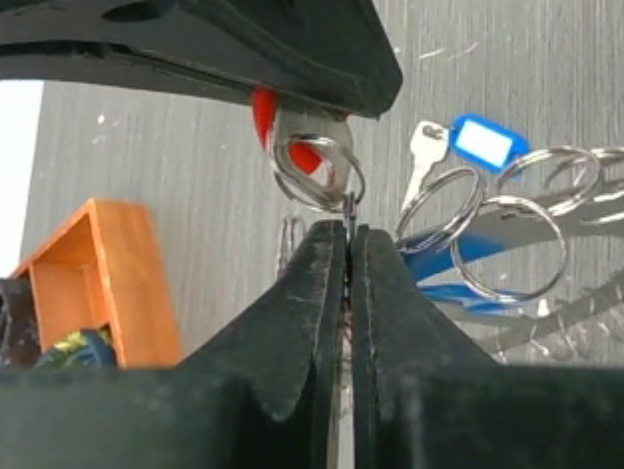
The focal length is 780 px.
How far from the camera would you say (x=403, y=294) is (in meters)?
0.105

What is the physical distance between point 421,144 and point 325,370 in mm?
352

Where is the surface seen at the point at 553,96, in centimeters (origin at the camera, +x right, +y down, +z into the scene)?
(11.9, -6.7, 37.3)

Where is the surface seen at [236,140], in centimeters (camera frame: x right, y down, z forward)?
(-5.1, -6.4, 53.3)

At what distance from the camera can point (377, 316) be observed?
96 mm

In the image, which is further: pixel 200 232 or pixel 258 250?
pixel 200 232

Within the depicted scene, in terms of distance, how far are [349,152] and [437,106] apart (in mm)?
282

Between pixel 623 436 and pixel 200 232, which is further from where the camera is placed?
pixel 200 232

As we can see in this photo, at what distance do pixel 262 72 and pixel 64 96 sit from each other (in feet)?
2.036

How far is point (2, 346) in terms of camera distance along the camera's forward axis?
57.4 centimetres

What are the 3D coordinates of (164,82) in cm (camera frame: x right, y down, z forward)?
(-2.4, -2.5, 12.9)

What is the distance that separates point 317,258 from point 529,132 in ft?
0.943

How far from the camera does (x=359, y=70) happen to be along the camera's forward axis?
0.472 ft

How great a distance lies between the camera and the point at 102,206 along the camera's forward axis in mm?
563

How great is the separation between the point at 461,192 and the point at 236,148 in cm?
17.7

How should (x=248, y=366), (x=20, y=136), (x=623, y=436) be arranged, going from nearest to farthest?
(x=623, y=436) → (x=248, y=366) → (x=20, y=136)

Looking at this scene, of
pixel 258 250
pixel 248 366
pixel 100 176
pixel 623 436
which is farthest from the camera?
pixel 100 176

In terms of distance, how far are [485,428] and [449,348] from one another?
54 millimetres

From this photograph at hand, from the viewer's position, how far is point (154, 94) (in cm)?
60.4

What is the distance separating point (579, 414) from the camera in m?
0.034

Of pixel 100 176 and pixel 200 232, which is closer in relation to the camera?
pixel 200 232

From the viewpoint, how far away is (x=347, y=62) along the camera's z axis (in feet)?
0.463

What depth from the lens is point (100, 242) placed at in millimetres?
545
